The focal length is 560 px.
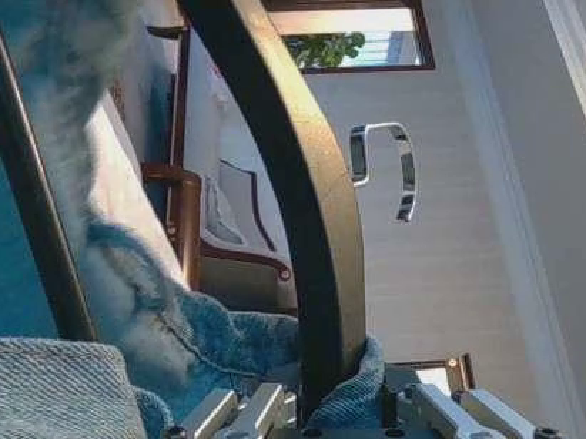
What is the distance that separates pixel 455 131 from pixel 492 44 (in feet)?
2.468

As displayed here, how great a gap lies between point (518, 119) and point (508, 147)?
246mm

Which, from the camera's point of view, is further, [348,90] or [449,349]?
[348,90]

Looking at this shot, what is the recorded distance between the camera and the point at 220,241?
2.916m

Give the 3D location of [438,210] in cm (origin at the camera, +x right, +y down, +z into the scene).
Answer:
(99.7, -6.1, 379.9)

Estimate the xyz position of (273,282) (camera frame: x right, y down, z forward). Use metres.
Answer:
(-0.101, 0.330, 2.882)

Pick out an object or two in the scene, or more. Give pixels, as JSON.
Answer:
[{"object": "black hanger", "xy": [278, 136]}]

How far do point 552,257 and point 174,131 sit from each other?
2.399 m

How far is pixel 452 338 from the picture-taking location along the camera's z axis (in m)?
3.356

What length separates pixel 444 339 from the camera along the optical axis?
3.352 m

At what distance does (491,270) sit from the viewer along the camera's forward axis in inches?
140.74

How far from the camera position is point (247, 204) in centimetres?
372.0

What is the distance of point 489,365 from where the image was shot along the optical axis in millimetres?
3273

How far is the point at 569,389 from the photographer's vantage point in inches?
125.12

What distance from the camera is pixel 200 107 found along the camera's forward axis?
3319 mm

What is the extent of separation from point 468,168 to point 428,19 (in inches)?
59.07
